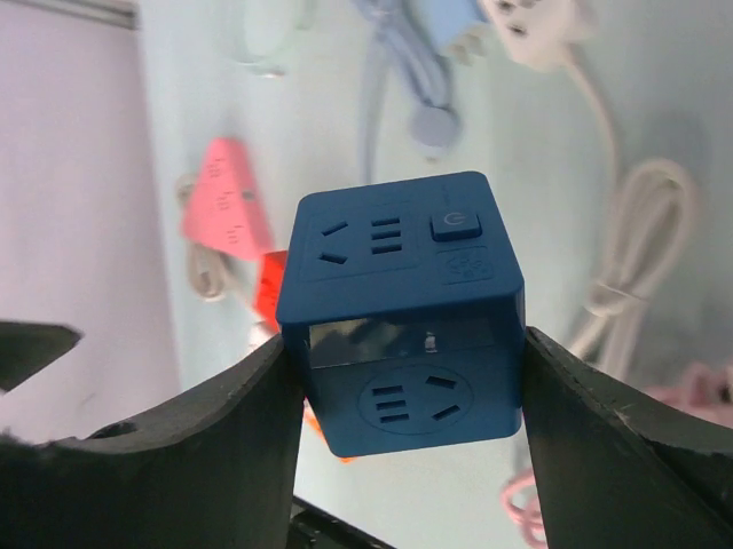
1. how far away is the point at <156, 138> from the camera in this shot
Around 78.9 cm
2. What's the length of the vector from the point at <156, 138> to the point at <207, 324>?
Around 29.9 cm
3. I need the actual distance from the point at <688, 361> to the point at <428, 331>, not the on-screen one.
Around 24.8 cm
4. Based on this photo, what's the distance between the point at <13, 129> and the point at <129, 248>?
Around 22.6 cm
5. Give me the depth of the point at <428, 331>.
Around 11.3 cm
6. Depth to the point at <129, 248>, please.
Around 86.2 cm
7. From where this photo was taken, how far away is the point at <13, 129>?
Around 75.5 cm
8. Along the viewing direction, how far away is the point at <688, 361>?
Around 27.8 cm
